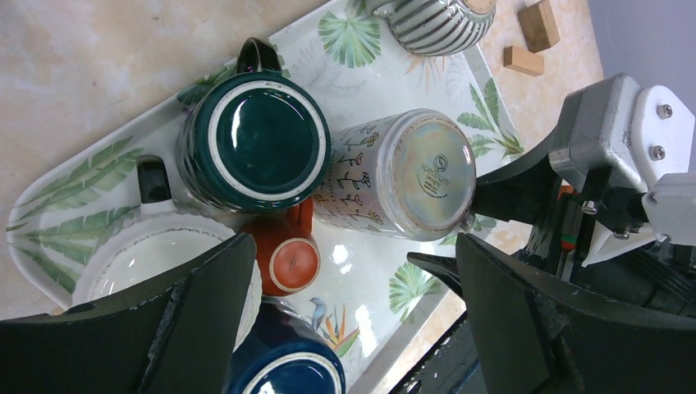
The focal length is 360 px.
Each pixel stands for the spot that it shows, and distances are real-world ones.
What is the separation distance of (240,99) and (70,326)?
0.524 ft

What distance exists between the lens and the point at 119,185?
0.779 feet

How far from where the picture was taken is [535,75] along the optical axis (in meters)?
0.504

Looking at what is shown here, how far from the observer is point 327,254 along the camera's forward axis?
0.321m

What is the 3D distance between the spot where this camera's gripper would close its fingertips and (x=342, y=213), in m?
0.113

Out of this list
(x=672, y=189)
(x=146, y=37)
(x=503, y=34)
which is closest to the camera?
(x=672, y=189)

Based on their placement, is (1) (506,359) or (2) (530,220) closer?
(1) (506,359)

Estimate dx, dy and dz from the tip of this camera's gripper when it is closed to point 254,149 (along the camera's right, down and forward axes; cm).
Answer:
(-5.6, -4.6, 5.1)

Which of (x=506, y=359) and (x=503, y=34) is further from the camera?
(x=503, y=34)

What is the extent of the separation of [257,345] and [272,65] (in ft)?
0.571

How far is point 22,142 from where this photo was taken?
0.702ft

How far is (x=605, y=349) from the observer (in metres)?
0.061

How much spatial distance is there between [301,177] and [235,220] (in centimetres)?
9.3

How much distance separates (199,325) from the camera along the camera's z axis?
9.7 cm

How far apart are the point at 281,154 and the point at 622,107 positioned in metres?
0.162

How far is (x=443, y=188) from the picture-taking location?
9.22 inches

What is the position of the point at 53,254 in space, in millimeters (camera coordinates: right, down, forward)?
(-188, 36, 219)

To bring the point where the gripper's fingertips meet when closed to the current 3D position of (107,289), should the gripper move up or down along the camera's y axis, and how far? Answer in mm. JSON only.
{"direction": "down", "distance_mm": 21}

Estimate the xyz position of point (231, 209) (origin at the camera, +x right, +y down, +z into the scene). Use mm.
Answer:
(-75, 8, 217)

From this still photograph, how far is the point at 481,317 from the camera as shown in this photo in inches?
4.71

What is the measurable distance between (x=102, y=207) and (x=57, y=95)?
0.075 meters

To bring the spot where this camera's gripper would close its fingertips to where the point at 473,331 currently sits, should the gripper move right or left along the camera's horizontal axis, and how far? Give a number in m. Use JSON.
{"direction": "right", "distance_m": 0.044}

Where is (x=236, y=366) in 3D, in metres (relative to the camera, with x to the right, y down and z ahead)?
(-0.069, 0.100, 0.207)

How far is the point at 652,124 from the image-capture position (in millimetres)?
126

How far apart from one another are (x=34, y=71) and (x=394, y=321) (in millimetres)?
349

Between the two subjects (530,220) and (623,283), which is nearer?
(623,283)

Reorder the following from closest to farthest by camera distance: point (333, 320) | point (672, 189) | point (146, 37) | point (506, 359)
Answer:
1. point (506, 359)
2. point (672, 189)
3. point (146, 37)
4. point (333, 320)
